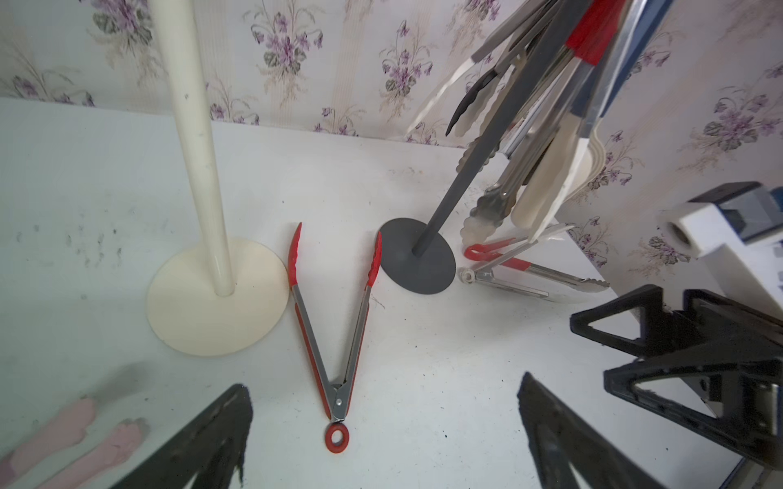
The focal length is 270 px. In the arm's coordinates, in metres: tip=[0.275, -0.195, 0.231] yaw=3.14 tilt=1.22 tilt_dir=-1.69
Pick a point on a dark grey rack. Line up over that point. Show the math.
Dark grey rack: at (417, 262)
Going straight down, the gripper lands at: (311, 463)
Error right in the picture ≈ 0.120 m
Error up in the picture ≈ 0.237 m
Picture right, in the arm's axes = (cos(yaw), sin(yaw)) = (cos(3.14), sin(3.14)) = (-1.000, 0.002)
Picture up, in the arm's axes = (-sin(yaw), cos(yaw)) = (-0.002, -1.000)
Move = error right · picture right + error up · picture up = 0.120 · (-1.000, 0.002) + 0.237 · (-0.002, -1.000) = (-0.120, -0.237) m
Target = tip + move = (0.275, -0.195) + (-0.120, -0.237) = (0.155, -0.432) m
Distance to move = √((-0.120)² + (-0.237)²) = 0.266 m
Lined up to begin with (within 0.02 m)? 0.266 ≥ 0.02, so no
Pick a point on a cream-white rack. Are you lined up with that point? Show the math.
Cream-white rack: at (203, 170)
Going straight down, the gripper lands at: (311, 463)
Error right in the picture ≈ -0.118 m
Error up in the picture ≈ 0.135 m
Picture right, in the arm's axes = (cos(yaw), sin(yaw)) = (cos(3.14), sin(3.14)) = (-1.000, 0.002)
Picture up, in the arm's axes = (-sin(yaw), cos(yaw)) = (-0.002, -1.000)
Move = error right · picture right + error up · picture up = -0.118 · (-1.000, 0.002) + 0.135 · (-0.002, -1.000) = (0.118, -0.135) m
Target = tip + move = (0.275, -0.195) + (0.118, -0.135) = (0.393, -0.330) m
Distance to move = √(0.118² + (-0.135)²) = 0.179 m
Lined up (within 0.02 m)? 0.179 ≥ 0.02, so no
